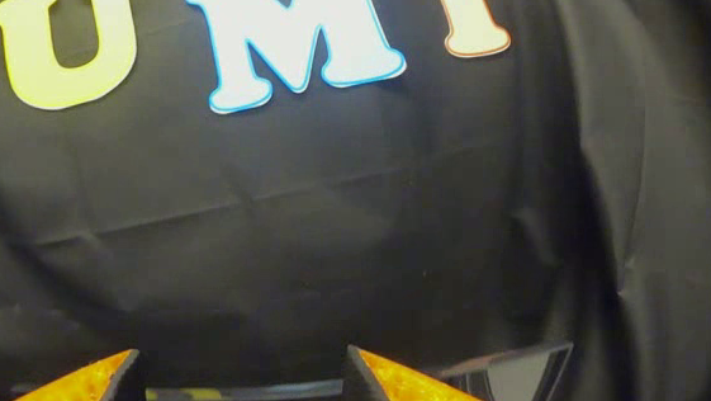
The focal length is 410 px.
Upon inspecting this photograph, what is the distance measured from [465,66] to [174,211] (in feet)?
2.084

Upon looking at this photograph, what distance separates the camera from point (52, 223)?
631 millimetres

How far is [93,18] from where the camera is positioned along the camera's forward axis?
0.600 meters

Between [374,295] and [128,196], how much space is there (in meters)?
0.514

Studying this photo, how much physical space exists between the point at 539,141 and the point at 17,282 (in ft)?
3.748

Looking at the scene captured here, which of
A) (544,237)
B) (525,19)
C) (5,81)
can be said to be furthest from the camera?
(544,237)

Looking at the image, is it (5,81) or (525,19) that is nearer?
(5,81)

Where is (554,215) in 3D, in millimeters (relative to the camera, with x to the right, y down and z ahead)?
(448, 37, 847)

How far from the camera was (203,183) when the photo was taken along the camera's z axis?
69.2 cm

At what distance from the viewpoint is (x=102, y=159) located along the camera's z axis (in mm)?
644

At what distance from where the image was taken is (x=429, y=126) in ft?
2.498

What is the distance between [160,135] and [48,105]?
23.9 centimetres

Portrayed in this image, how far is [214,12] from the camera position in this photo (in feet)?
2.120

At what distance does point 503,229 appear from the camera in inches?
34.43

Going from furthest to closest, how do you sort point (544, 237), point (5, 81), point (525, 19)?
point (544, 237), point (525, 19), point (5, 81)

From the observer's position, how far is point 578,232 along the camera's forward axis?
31.09 inches

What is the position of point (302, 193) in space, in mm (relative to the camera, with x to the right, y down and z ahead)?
(-93, -14, 728)

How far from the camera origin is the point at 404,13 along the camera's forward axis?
0.709 m

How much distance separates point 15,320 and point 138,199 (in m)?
0.440

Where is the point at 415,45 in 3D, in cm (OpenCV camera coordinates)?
(12.5, -32.6, 72.4)

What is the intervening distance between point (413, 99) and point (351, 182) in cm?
21.0

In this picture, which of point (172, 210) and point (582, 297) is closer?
point (172, 210)

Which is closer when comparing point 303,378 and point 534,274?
point 303,378
